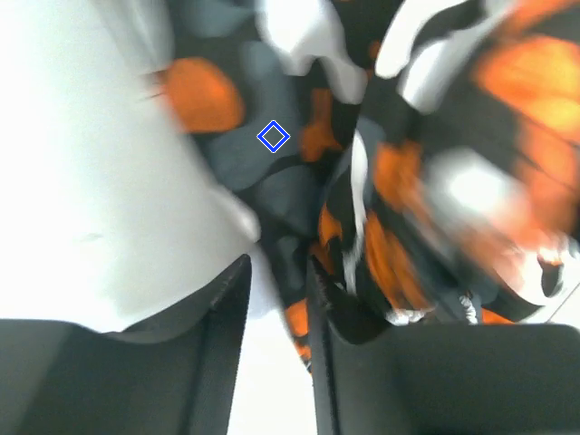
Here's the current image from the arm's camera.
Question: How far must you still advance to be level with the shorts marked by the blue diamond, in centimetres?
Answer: 2.0cm

